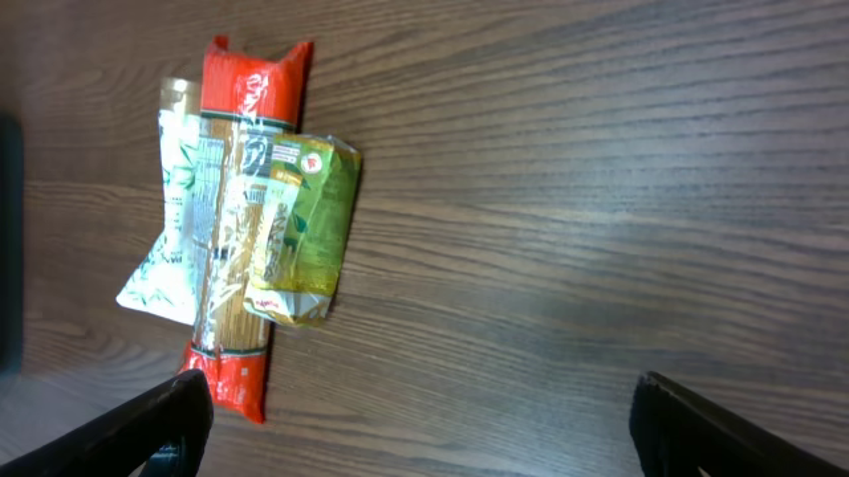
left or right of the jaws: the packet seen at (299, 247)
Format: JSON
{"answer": "left"}
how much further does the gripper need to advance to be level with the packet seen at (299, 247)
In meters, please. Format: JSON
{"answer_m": 0.196}
